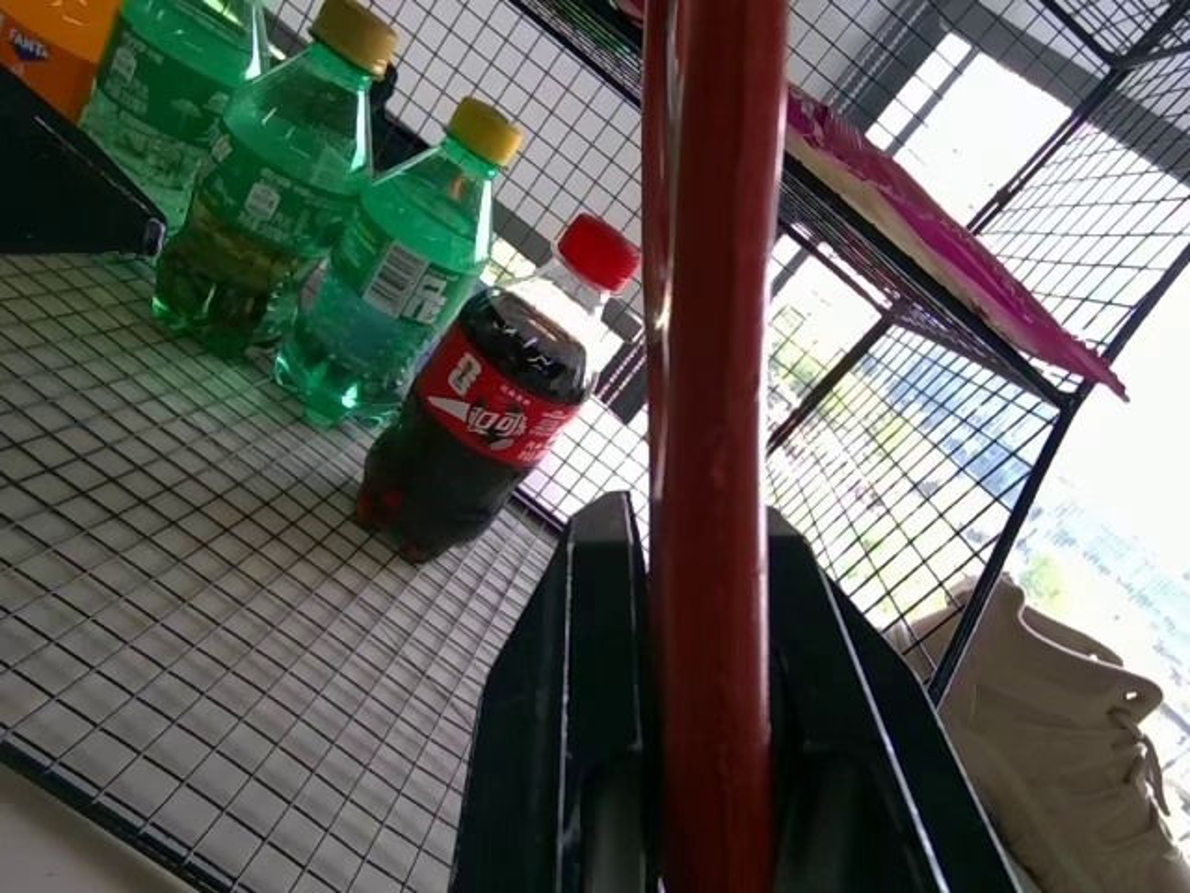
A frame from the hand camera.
Checking: how far is the cap at (592, 250) from my camera right now? In m, please.
0.264
What gripper opening do I need for the cap at (592, 250)? In m, please.
0.029
Please report the distance between the lens and the bottle at (406, 265). In m, please.
0.298
